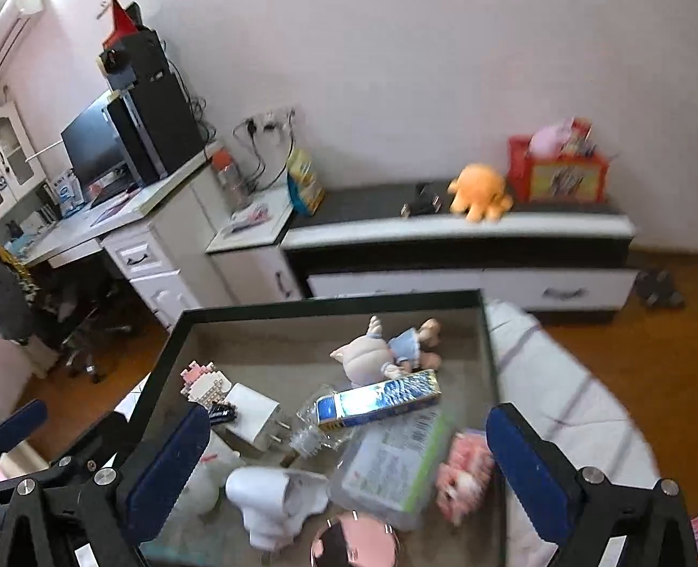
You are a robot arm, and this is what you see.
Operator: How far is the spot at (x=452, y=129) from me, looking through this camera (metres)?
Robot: Close to 1.060 metres.
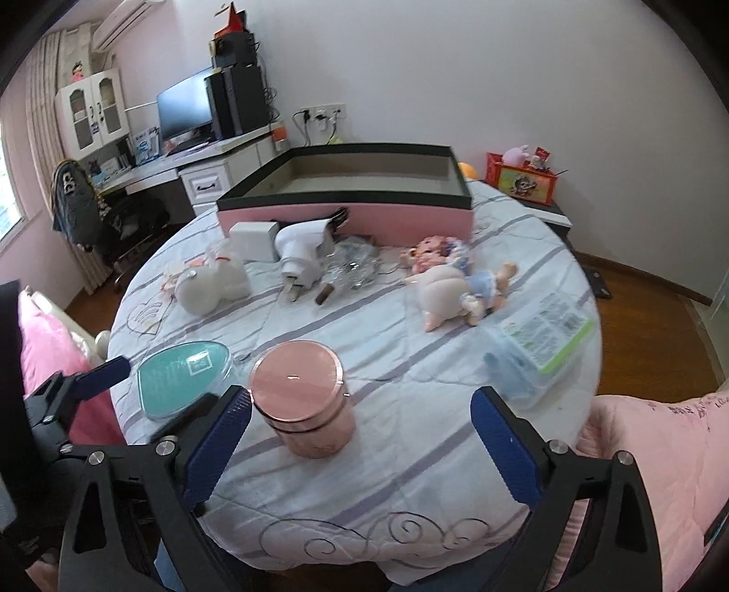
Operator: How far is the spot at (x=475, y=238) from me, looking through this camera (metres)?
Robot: Close to 0.280 metres.
